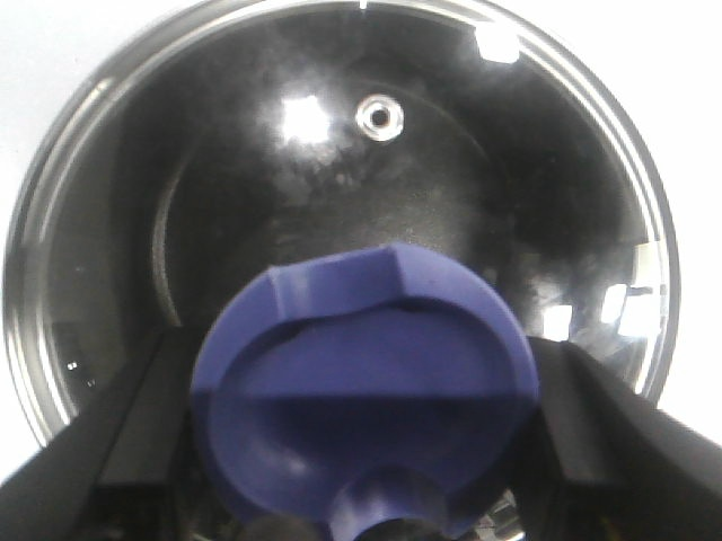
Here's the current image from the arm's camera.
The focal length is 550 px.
**does the camera sit more than 53 cm from the spot at pixel (175, 222)
(yes/no)**
no

**how far away is the blue knob @ (363, 397) from the spot at pixel (447, 237)
Measure in centimetres.**
15.6 cm

**Range to the blue knob @ (363, 397) (centimetres)?**
8.6 cm

**Given 30 cm, is the spot at pixel (460, 74) nearer the camera than that? (yes/no)**
yes

